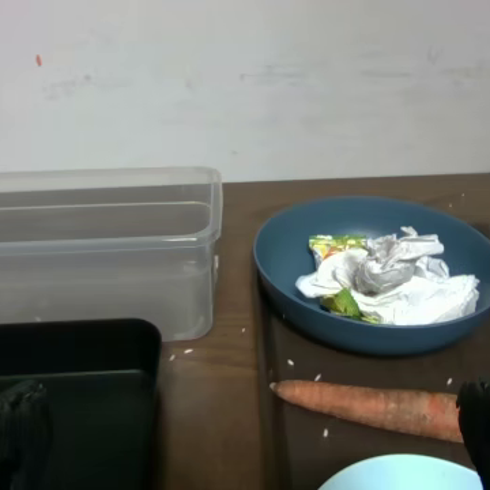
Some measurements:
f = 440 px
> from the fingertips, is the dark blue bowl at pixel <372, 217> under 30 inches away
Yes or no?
yes
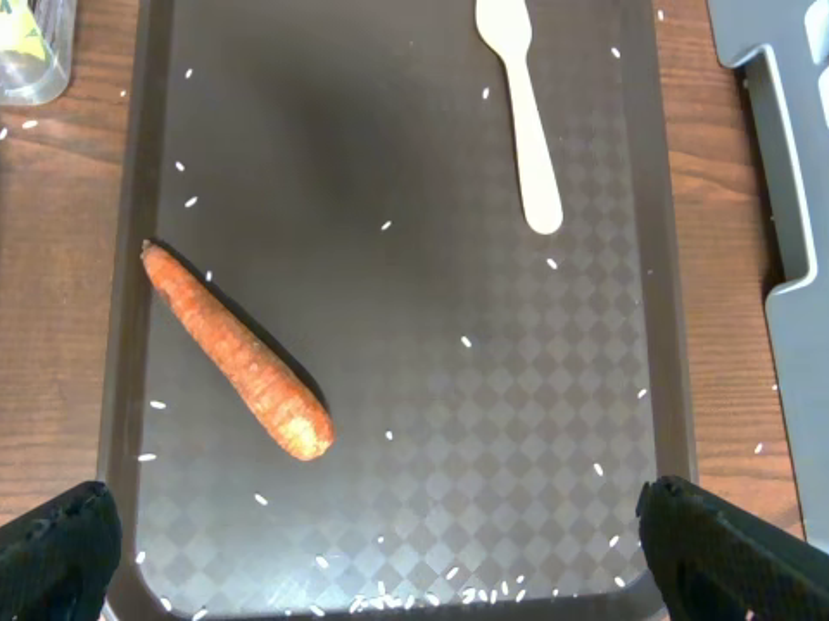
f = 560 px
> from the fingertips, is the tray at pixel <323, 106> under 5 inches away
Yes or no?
no
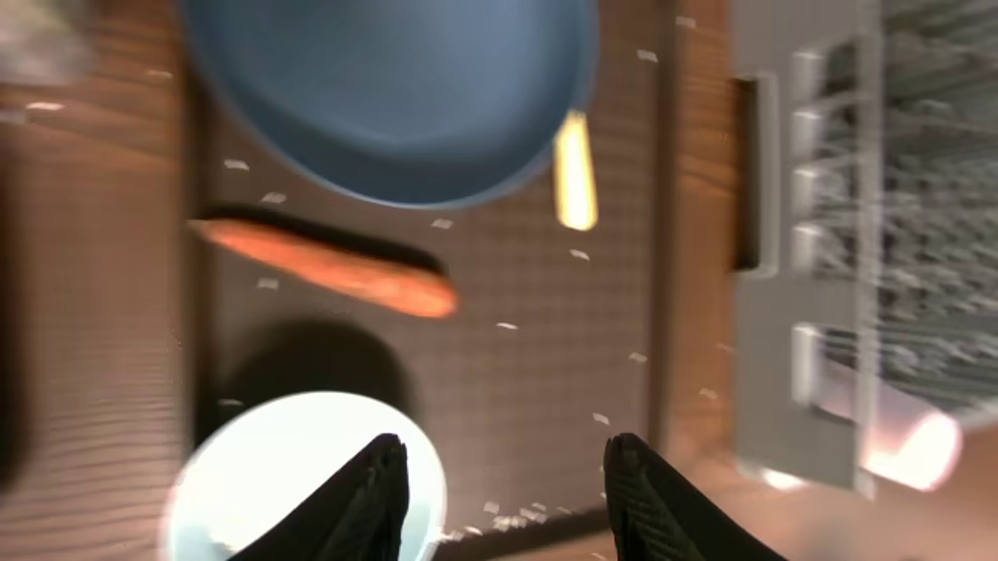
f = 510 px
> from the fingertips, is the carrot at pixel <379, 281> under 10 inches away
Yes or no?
yes
